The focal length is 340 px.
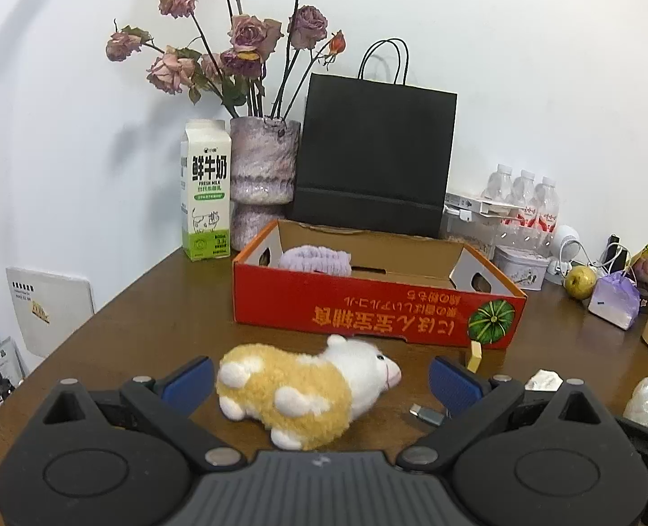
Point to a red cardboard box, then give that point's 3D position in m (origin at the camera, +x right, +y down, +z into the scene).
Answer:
[369, 305], at (0.047, 0.043, 0.341)

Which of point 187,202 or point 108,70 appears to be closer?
point 187,202

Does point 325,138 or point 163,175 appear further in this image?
point 163,175

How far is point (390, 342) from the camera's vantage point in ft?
1.165

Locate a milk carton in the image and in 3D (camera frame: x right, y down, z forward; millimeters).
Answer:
[205,192], at (-189, -114, 508)

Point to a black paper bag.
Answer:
(374, 156)

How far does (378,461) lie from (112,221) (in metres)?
0.835

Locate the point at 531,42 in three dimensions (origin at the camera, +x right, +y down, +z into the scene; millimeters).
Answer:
(466, -503, 527)

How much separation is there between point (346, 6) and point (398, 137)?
0.322m

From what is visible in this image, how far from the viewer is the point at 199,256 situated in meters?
0.536

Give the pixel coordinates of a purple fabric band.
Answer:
(315, 260)

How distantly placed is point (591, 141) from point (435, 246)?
544 mm

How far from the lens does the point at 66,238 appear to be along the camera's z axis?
709 millimetres

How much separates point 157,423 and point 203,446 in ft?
0.051

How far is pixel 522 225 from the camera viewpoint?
0.615m

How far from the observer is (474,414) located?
7.3 cm

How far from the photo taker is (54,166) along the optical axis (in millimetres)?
646

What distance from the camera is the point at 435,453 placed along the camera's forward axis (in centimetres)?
5.9

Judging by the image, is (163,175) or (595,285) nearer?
(595,285)

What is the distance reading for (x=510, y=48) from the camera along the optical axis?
0.540m

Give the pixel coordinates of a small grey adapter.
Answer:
(428, 415)

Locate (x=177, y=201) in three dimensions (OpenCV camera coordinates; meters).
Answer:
(-0.319, -0.136, 0.677)
